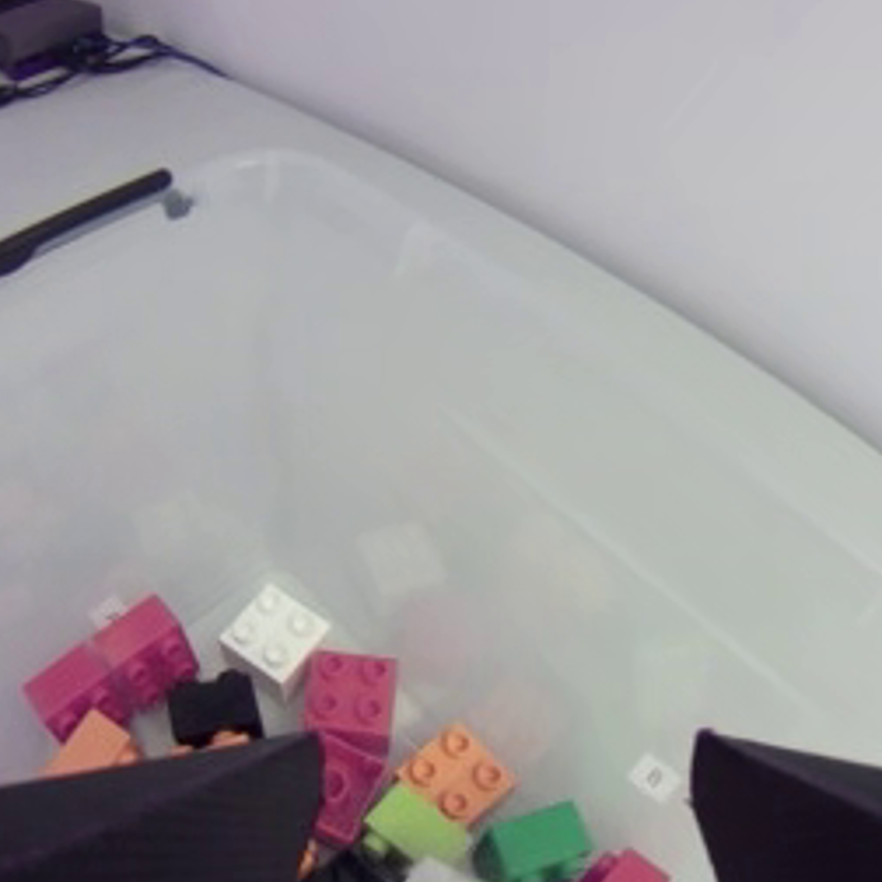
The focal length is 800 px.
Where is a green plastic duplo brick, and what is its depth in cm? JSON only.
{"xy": [404, 827], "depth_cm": 24.5}
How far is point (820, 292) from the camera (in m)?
0.433
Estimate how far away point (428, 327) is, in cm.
20.3
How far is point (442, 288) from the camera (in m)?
0.194
